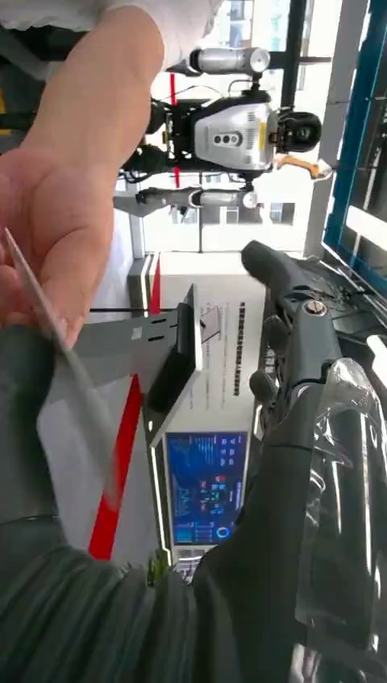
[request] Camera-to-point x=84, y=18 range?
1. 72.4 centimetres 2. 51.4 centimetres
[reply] 1. 72.4 centimetres
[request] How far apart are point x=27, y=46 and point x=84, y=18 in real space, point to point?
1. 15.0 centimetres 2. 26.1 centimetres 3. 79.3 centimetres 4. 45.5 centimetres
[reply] 1. 15.0 centimetres
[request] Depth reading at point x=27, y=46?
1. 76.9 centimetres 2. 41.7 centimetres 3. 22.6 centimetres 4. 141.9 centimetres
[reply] 1. 76.9 centimetres
